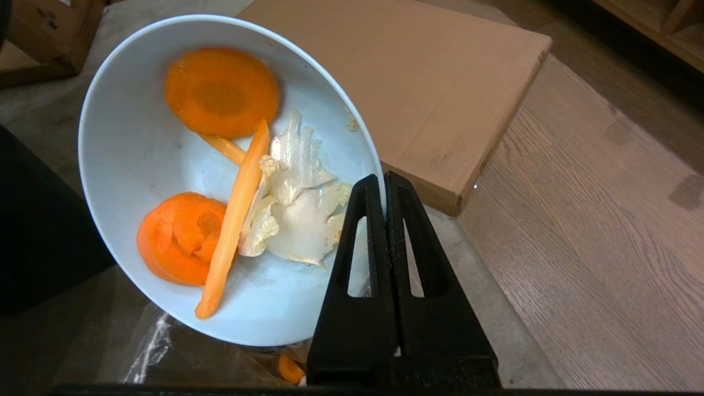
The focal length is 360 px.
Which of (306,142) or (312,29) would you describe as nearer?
(306,142)

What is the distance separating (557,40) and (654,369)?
2.404ft

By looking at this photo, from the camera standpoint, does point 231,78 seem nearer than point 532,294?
Yes

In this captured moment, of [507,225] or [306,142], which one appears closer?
[306,142]

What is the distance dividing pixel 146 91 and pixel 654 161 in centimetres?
82.5

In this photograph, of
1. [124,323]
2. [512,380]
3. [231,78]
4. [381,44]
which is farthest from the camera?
[381,44]

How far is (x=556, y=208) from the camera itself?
0.63m

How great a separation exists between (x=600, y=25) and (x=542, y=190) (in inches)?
20.86

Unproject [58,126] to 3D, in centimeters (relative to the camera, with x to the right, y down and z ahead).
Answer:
(-70.1, -17.6, 83.7)

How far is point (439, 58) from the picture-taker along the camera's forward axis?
2.465 feet

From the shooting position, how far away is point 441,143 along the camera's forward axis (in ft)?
2.07

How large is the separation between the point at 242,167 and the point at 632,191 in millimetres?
726

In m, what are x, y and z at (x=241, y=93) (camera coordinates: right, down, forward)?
(-0.047, -0.045, 0.150)

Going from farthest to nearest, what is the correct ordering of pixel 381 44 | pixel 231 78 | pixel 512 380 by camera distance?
pixel 381 44 → pixel 512 380 → pixel 231 78

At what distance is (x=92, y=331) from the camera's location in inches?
23.68

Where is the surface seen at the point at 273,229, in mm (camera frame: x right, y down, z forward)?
(-36, 13, 158)

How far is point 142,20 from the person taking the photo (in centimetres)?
110.0

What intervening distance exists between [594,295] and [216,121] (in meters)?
0.61

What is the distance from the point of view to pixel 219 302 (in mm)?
173

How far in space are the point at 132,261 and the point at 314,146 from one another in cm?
10.1

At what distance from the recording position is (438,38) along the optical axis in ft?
2.58

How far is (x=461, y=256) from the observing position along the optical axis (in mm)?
597

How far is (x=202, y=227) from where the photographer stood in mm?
161
